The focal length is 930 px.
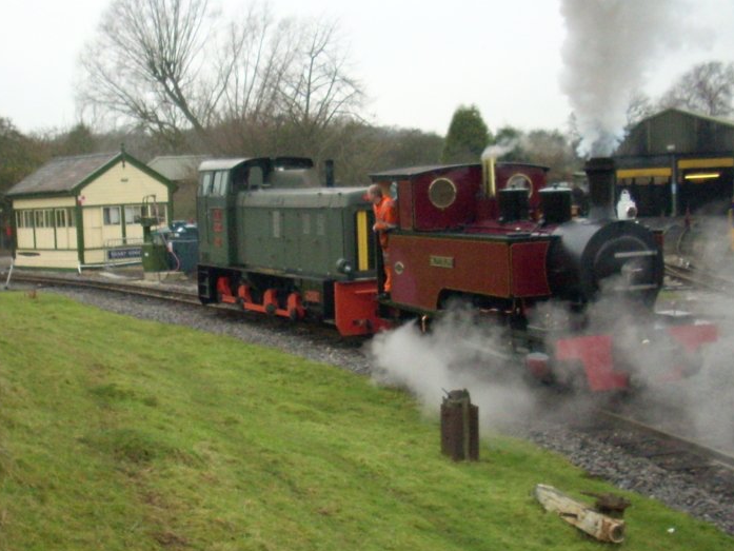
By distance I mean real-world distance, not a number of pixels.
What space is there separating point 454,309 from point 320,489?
521 cm

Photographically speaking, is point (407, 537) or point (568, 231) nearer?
point (407, 537)

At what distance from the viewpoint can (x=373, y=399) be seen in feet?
38.3

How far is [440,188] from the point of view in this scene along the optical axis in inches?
484

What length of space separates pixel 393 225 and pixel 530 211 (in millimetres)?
1880

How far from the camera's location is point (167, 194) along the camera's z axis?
32078 mm

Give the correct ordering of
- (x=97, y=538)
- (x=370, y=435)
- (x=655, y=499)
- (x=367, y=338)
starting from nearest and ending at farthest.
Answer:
(x=97, y=538) → (x=655, y=499) → (x=370, y=435) → (x=367, y=338)

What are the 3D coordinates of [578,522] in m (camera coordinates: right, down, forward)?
(1.63, 1.90, 7.30)

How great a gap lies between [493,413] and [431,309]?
6.07ft

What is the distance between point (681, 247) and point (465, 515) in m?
23.8

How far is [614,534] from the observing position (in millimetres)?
7001

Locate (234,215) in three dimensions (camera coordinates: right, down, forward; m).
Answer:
(-2.71, -1.22, 18.80)

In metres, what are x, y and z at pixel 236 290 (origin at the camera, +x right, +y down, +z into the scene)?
(-2.70, 0.30, 19.04)

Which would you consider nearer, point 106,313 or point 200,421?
point 200,421

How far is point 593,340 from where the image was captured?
10.5 metres

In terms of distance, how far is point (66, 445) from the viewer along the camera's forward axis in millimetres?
6313

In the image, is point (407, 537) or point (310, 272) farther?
point (310, 272)

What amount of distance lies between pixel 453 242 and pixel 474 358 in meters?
1.47

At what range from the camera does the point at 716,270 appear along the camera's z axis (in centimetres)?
2370

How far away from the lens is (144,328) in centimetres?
1634

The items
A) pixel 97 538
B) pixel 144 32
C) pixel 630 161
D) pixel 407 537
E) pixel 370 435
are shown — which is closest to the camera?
pixel 97 538

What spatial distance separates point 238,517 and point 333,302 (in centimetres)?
989

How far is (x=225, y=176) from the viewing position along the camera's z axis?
1903 centimetres
